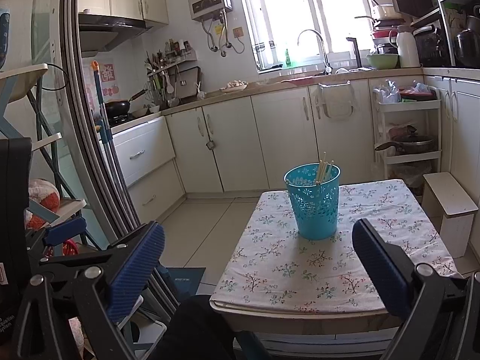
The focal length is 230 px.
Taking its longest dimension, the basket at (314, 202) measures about 19 cm.
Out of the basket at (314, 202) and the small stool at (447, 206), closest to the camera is the basket.
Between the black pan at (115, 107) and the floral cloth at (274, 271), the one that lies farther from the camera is the black pan.
